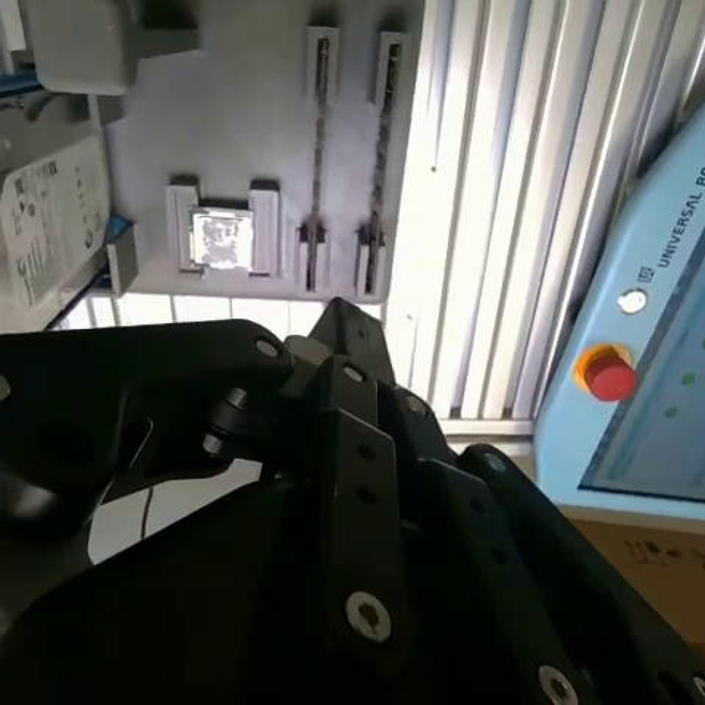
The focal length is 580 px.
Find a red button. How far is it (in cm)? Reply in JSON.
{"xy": [611, 378], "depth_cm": 36.0}
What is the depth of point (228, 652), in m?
0.060
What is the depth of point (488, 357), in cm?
41.5
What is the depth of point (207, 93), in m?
0.315
